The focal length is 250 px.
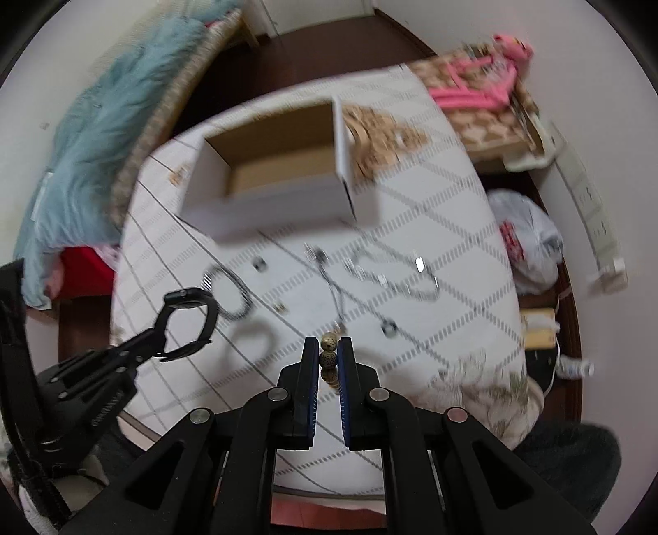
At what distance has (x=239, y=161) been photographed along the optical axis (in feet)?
1.037

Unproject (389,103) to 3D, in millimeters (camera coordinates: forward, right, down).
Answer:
(294, 90, -254)

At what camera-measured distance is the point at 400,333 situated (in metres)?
0.218

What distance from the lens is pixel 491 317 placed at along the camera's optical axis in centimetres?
19.8

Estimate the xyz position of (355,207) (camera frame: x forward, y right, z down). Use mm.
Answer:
(261, 30, -78)

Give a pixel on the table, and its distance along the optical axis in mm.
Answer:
[280, 173], 297 mm

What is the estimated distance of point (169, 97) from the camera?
568 millimetres

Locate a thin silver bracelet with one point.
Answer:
(395, 272)

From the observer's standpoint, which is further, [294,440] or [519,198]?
[519,198]

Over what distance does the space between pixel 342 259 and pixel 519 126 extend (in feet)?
2.340

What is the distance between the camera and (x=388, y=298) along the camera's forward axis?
0.751 ft

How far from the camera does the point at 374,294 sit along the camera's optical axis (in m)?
0.233

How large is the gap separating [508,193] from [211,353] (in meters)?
0.767

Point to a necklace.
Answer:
(333, 288)

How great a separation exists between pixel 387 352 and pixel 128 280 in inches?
16.04

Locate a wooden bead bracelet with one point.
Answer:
[329, 358]

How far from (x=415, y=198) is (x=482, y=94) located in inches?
25.20

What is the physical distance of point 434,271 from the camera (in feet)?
0.735

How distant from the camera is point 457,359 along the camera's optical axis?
0.198m

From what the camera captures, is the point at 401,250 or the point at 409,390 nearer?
the point at 409,390

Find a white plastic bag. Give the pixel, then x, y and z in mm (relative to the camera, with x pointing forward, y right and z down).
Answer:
(531,243), at (435, 464, -84)

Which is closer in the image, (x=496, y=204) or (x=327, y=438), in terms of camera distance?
(x=327, y=438)
